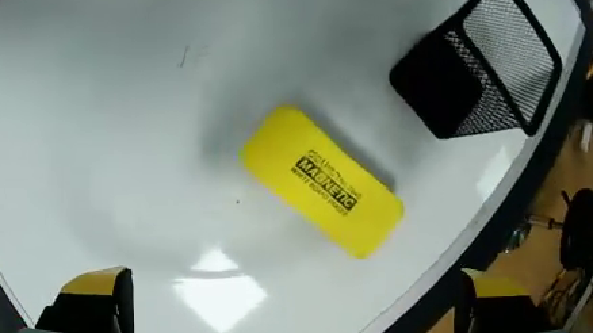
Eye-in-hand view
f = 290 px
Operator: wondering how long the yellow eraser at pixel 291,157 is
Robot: It's about 11cm long.
